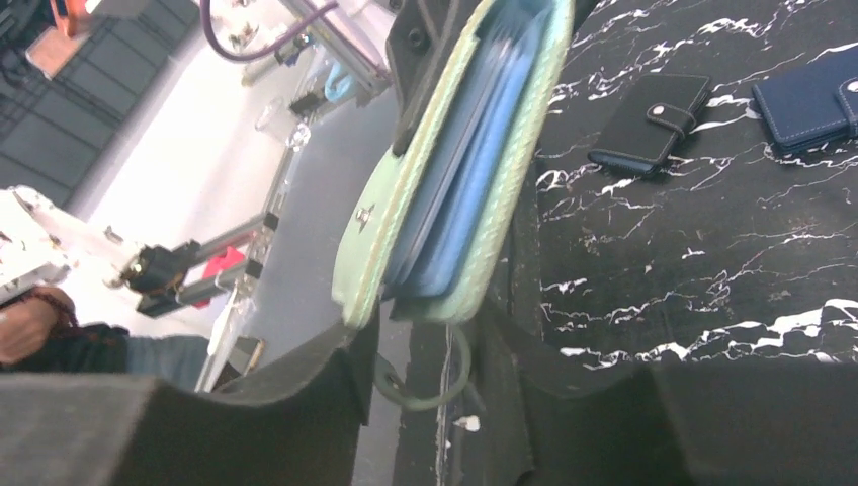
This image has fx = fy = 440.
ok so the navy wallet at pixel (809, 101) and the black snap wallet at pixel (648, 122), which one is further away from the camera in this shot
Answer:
The black snap wallet
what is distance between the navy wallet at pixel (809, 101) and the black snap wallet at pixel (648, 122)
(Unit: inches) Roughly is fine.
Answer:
~5 inches
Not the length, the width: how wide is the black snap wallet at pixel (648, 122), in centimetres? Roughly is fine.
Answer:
~11 centimetres
